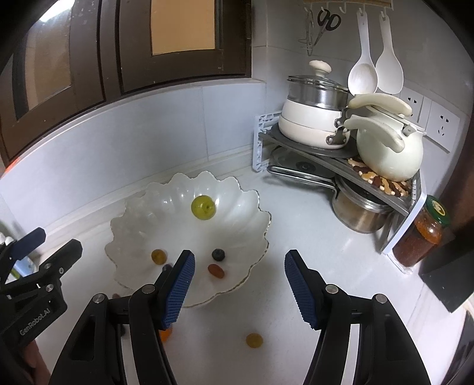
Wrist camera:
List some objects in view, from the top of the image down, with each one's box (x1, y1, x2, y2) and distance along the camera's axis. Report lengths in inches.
white spoon: [348, 9, 378, 95]; 9.6 in
white pot: [278, 116, 350, 149]; 13.0 in
stainless steel saucepan: [267, 166, 393, 233]; 12.2 in
white scalloped bowl: [105, 171, 271, 307]; 12.6 in
green fruit: [191, 195, 216, 220]; 13.5 in
blueberry: [212, 248, 225, 262]; 11.5 in

